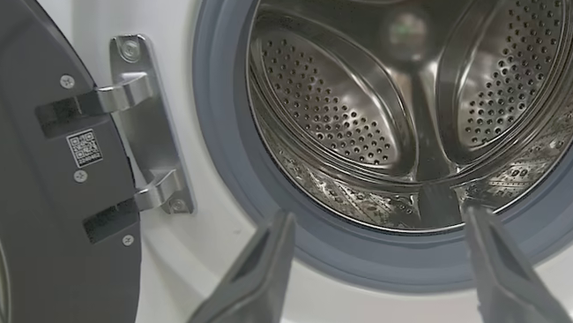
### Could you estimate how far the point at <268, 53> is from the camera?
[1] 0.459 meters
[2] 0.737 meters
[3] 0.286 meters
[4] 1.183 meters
[2]

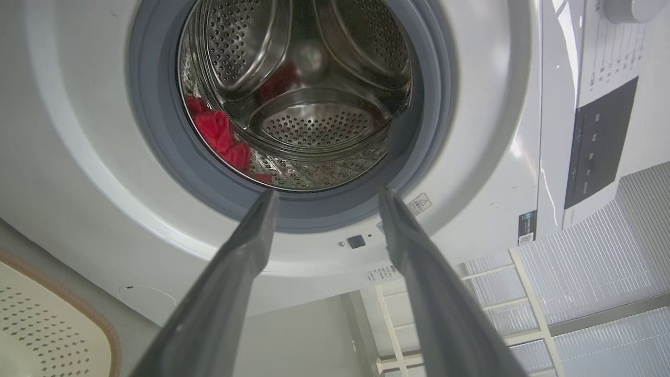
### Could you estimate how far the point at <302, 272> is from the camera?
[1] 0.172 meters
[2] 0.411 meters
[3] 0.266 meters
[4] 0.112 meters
[2]

